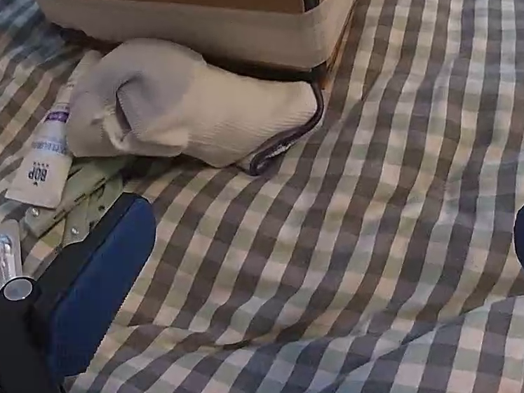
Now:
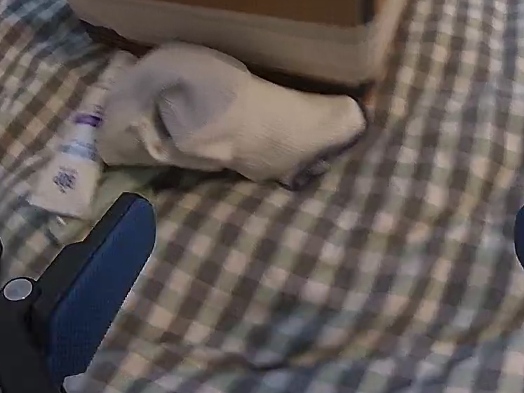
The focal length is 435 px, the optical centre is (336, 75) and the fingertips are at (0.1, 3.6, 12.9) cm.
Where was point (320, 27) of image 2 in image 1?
[268, 16]
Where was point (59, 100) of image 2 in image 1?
[34, 101]
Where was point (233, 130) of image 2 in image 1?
[189, 118]
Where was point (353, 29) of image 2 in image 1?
[299, 15]
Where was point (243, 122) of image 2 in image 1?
[198, 110]
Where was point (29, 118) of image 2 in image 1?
[7, 119]
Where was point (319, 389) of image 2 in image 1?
[281, 367]
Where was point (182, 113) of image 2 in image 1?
[139, 104]
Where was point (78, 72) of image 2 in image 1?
[52, 73]
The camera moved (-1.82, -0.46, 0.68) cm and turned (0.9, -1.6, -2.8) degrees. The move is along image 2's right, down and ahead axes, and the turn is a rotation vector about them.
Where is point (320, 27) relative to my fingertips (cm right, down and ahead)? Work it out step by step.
Same point in image 1: (268, 16)
Lens distortion: small
Corrected for the turn = (268, 16) rotated by (-0.9, 1.6, 2.8) degrees = (283, 20)
Shift in x = 283 - 320 = -37 px
Pixels from centre = 283 - 336 = -53 px
Depth = (focal length * move right - pixels from centre * move ahead) / shift = (435 * (-1.82) - (-53) * 0.68) / (-37) = (-791.7 - (-36.04)) / (-37) = -755.66 / (-37) = 20.4 cm
Right of the camera = (x - centre x) * depth / focal length = (320 - 336) * 20.4 / 435 = -0.8 cm
Down from the camera = (y - centre y) * depth / focal length = (27 - 75) * 20.4 / 435 = -2.3 cm
From the fingertips = (right, down, depth) - fingertips = (-0.8, -2.3, 20.4) - (0.1, 3.6, 12.9) = (-0.9, -5.9, 7.5) cm
Between the fingers? no
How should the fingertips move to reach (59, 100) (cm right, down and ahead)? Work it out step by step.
Same point in image 1: (34, 101)
Lens distortion: too large to triangulate
Depth by eye: about 24.5 cm
Right of the camera: about -18.3 cm
Down from the camera: about 1.7 cm
From the fingertips = (right, down, depth) - fingertips = (-18.3, 1.7, 24.5) - (0.1, 3.6, 12.9) = (-18.4, -1.9, 11.6) cm
Between the fingers? no
